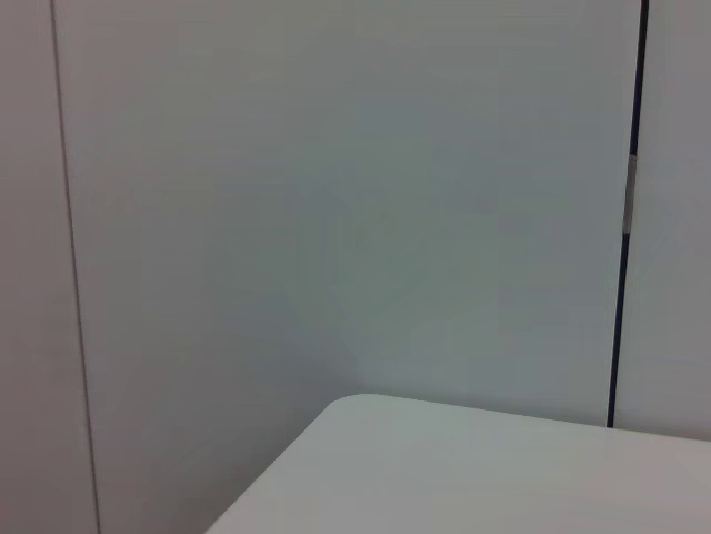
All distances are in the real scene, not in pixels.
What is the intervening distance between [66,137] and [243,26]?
0.170 meters

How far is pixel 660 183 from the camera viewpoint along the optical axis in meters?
0.383

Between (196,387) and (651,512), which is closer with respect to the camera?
(651,512)

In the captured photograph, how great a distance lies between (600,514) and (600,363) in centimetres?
11.1

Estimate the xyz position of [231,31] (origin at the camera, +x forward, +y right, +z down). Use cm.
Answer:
(45.1, -7.7, -15.8)

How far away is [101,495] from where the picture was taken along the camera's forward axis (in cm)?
58.4

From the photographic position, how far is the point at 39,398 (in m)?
0.583

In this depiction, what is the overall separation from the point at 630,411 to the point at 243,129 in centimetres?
30.8

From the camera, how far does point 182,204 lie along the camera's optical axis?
49.3 centimetres

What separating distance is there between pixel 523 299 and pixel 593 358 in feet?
0.180

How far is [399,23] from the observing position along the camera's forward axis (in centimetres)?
41.2

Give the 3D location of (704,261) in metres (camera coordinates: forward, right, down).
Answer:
(0.385, 0.201, -0.004)

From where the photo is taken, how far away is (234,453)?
0.528m

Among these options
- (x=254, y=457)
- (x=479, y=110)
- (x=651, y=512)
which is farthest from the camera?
(x=254, y=457)

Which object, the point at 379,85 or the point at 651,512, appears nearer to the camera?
the point at 651,512

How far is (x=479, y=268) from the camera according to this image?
42.9cm

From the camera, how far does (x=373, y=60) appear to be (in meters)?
0.422

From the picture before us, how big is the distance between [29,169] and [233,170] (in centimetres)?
17.9

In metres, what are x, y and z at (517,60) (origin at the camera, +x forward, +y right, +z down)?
(0.393, 0.097, -0.121)

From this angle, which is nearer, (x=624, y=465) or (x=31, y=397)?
(x=624, y=465)

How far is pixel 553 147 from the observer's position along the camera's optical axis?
0.398 metres

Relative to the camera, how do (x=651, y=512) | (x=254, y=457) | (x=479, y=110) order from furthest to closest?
(x=254, y=457) > (x=479, y=110) > (x=651, y=512)

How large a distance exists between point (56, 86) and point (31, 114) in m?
0.033
